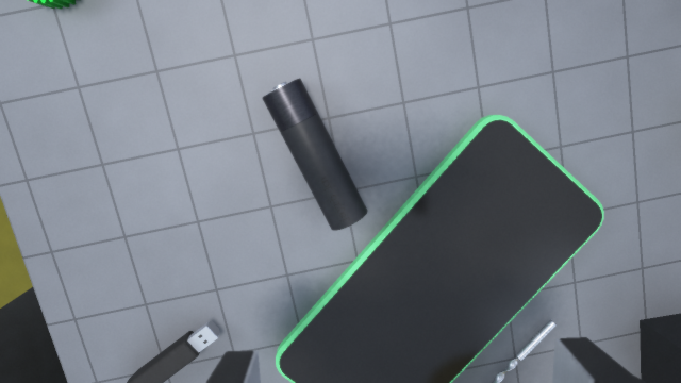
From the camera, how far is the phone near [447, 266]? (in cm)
about 21.8 centimetres
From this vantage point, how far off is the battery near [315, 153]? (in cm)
about 19.4 centimetres
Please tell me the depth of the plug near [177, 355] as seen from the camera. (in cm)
about 21.5 centimetres
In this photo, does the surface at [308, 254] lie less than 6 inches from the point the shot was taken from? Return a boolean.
false
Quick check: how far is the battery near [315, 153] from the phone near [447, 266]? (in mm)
about 82 millimetres
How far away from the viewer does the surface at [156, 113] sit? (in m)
about 0.206 metres
